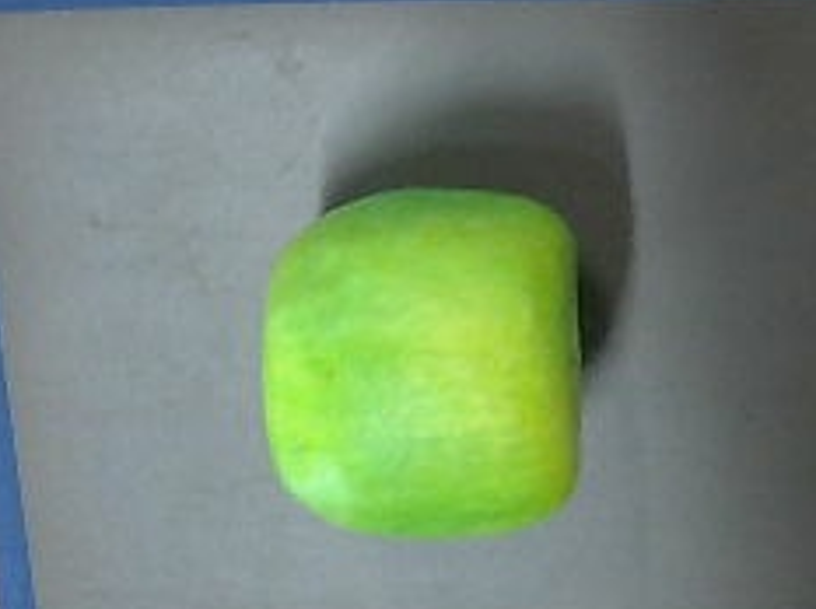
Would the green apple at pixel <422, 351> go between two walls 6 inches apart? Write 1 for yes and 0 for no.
1
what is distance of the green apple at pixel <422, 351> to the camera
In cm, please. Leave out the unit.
33
